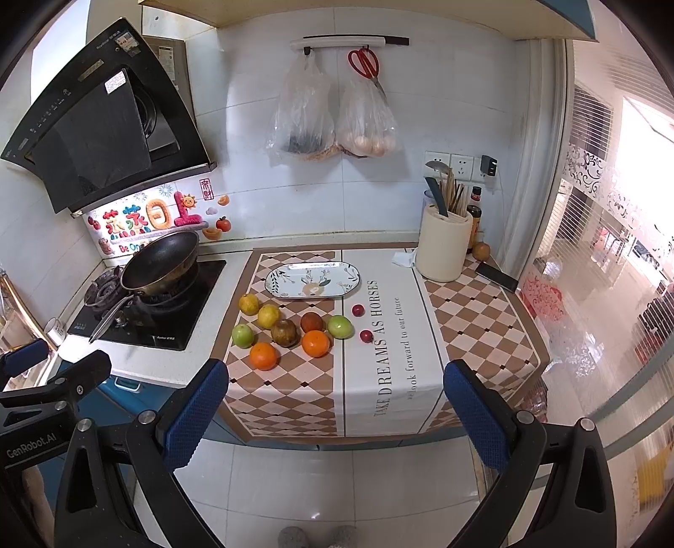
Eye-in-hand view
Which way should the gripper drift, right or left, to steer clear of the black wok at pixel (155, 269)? Right.
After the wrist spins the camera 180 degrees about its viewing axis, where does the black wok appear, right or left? Right.
